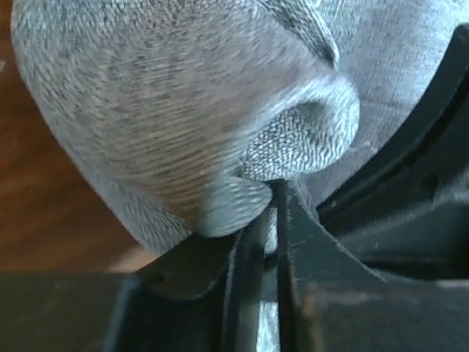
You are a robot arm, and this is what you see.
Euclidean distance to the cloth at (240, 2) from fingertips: 67 mm
